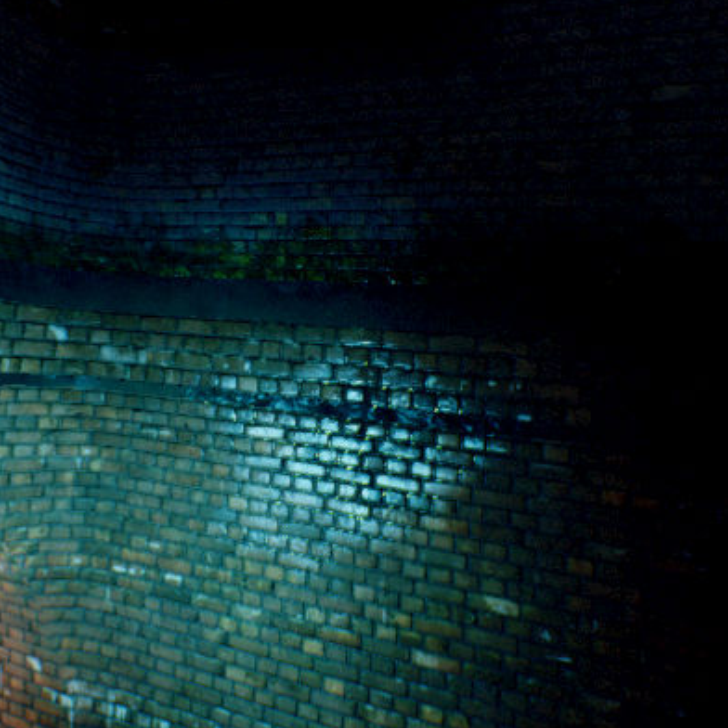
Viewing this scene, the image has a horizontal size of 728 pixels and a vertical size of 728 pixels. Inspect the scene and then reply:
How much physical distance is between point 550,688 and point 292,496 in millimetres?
1670

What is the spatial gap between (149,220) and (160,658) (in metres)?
2.93

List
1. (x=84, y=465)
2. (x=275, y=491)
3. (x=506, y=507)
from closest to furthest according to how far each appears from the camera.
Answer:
(x=506, y=507), (x=275, y=491), (x=84, y=465)

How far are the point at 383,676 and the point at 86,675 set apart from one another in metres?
2.06

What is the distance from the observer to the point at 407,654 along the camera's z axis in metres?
3.54

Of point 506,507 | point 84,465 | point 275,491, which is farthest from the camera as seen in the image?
point 84,465

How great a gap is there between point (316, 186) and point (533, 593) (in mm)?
2628

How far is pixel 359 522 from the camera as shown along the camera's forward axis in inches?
142

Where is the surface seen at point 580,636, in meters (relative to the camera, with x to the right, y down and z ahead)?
(1.08, 1.38, 3.33)

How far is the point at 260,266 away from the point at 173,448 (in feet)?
4.44

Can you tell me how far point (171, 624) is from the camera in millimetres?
3908

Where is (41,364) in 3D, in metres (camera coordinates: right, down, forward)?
(-2.18, 0.01, 3.81)

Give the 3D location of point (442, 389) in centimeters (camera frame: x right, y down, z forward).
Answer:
(44, 13, 350)

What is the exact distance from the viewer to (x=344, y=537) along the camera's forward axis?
3633 mm

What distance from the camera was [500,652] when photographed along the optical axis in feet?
11.2

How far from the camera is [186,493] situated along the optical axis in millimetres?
3893

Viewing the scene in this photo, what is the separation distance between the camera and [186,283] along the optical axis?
3.89 m

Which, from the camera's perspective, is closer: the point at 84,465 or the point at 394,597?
the point at 394,597

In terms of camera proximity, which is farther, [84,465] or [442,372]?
[84,465]

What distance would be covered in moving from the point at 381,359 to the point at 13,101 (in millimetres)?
2859

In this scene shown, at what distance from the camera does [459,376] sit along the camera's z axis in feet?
11.4

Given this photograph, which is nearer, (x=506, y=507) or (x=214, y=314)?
(x=506, y=507)

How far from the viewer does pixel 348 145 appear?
3637 millimetres
